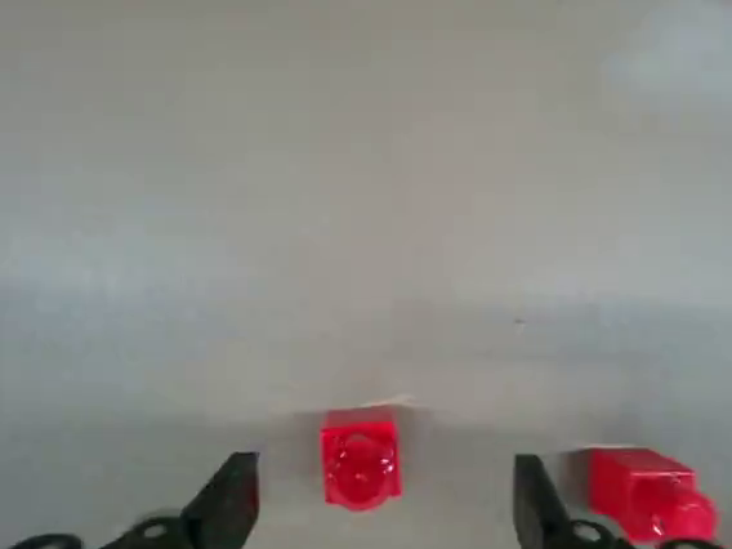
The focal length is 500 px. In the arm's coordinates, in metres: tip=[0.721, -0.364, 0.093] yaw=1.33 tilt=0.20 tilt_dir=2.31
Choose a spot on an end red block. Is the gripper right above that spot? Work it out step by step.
End red block: pixel (362, 464)
Going straight down, the gripper lands at: (383, 433)
Gap right in the picture ~ -0.009 m
Gap up in the picture ~ -0.010 m
Picture right, in the arm's axes = (cos(yaw), sin(yaw)) = (cos(1.33), sin(1.33)) = (0.238, 0.971)
Picture up, in the arm's axes = (-sin(yaw), cos(yaw)) = (-0.971, 0.238)
Move = gap right * picture right + gap up * picture up = -0.009 * (0.238, 0.971) + (-0.010) * (-0.971, 0.238) = (0.008, -0.011) m
New position = tip + move = (0.721, -0.364) + (0.008, -0.011) = (0.729, -0.375) m
Length of the move = sqrt(0.008**2 + (-0.011)**2) = 0.014 m
Lined up (within 0.02 m)? 0.014 < 0.02, so yes
